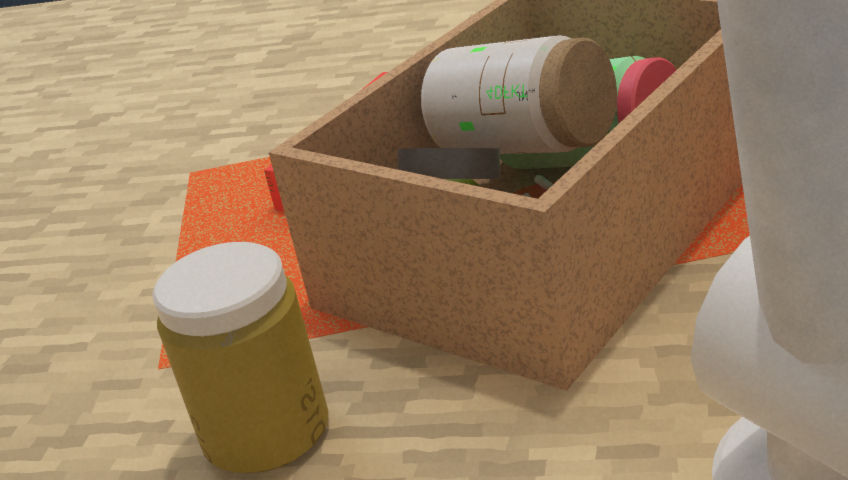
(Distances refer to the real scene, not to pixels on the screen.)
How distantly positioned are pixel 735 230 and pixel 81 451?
443mm

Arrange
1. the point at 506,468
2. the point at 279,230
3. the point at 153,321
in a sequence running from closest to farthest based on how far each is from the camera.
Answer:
1. the point at 506,468
2. the point at 153,321
3. the point at 279,230

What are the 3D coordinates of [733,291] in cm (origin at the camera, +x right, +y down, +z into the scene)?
(12.9, 2.2, 45.1)

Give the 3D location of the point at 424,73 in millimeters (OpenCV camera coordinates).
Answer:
(0, -118, 763)

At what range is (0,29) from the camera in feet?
4.59

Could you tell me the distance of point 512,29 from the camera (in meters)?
0.84

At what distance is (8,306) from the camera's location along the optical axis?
2.627 ft

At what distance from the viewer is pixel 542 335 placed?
60.5 centimetres

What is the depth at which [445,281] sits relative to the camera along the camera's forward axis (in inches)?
24.85

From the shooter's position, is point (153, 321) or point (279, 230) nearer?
point (153, 321)

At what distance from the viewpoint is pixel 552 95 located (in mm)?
669

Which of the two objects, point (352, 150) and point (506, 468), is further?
point (352, 150)

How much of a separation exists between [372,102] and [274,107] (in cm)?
33.1

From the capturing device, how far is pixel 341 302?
706 mm

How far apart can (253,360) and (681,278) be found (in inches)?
11.37

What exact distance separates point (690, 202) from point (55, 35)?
3.028 ft

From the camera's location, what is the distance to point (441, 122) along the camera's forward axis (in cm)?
73.4
